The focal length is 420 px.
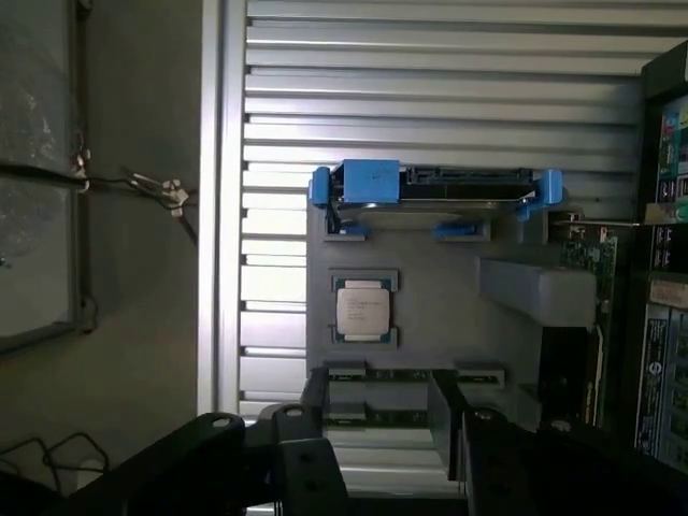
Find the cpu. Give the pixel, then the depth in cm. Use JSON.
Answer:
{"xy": [364, 309], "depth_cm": 34.3}

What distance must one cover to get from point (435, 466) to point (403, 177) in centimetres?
26.9

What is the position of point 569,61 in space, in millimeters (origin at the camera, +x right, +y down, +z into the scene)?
(188, -168, 349)

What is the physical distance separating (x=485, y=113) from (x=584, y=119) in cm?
8.3

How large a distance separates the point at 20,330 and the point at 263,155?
1.065 m

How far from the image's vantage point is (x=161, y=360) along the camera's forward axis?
121.2cm

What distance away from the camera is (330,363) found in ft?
1.153

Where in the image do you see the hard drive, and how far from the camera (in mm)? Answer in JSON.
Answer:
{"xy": [429, 185], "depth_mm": 204}

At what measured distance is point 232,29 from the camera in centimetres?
35.3

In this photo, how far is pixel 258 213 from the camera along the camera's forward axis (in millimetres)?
363

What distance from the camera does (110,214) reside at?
1.197 metres

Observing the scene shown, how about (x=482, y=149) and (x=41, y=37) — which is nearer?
(x=482, y=149)

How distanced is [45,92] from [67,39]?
166mm

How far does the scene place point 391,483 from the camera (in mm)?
361

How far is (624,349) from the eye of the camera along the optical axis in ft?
1.123

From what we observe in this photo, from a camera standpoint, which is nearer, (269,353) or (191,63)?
(269,353)

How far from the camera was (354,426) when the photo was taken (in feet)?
1.104

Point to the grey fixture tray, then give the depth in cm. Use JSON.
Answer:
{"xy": [450, 321], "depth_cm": 35.5}

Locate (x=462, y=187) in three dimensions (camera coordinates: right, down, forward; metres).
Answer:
(0.058, -0.036, 0.203)

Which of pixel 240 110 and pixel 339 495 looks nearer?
pixel 339 495
